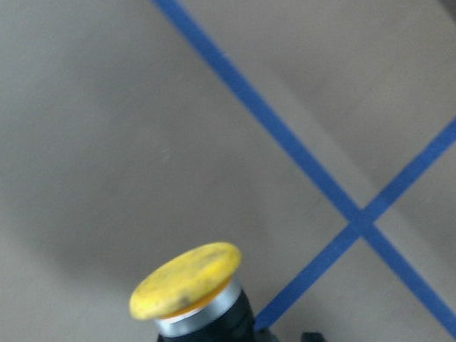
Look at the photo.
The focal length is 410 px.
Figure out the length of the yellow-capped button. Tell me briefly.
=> End to end, the yellow-capped button spans about 42 mm.
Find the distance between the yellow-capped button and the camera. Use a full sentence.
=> Judging by eye, the yellow-capped button is 131 mm from the camera.
